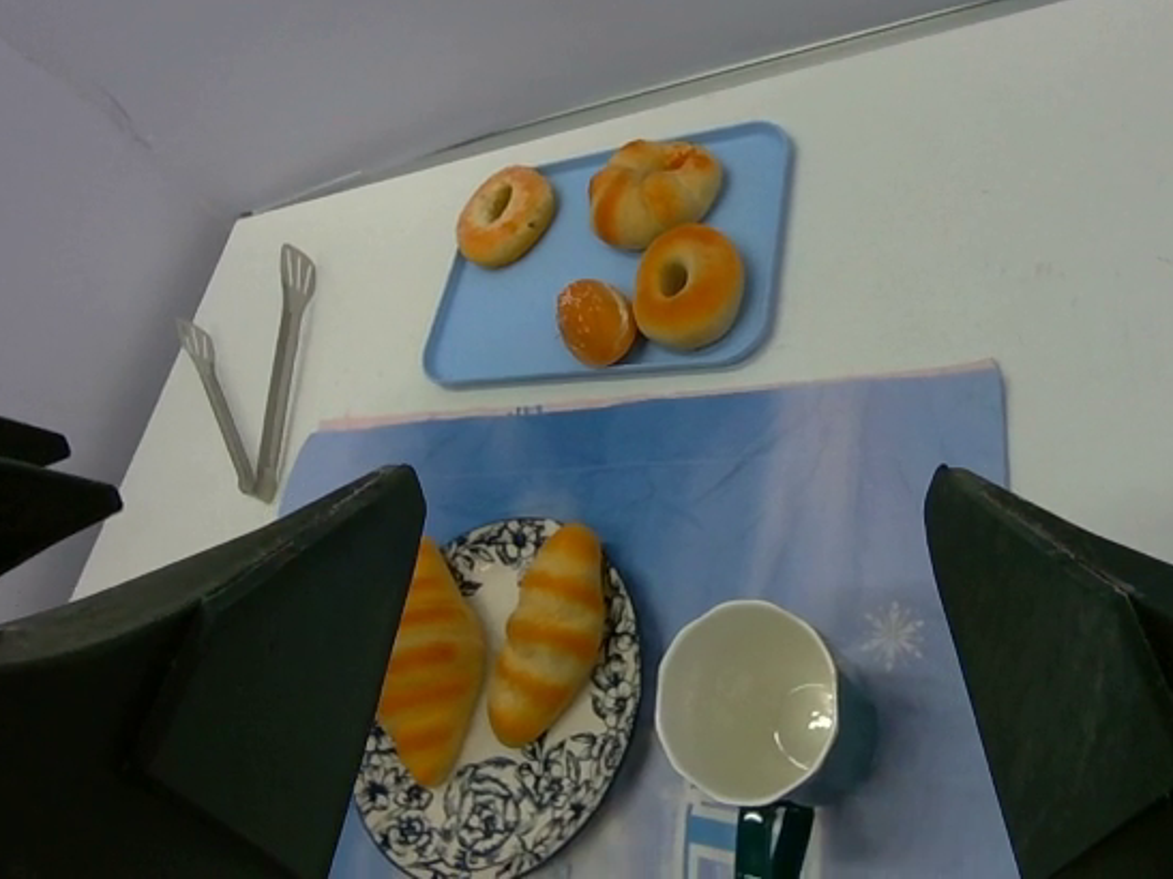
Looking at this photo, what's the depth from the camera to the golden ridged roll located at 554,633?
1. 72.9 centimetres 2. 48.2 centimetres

2.

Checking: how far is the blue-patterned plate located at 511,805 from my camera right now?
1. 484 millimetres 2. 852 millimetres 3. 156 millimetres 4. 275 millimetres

1.

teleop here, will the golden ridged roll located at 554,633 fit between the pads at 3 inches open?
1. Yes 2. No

1.

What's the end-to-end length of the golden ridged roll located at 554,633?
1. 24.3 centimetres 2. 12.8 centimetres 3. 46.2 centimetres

2.

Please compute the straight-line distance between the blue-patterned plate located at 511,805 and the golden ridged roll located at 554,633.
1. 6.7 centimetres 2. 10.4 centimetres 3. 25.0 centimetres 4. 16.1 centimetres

2.

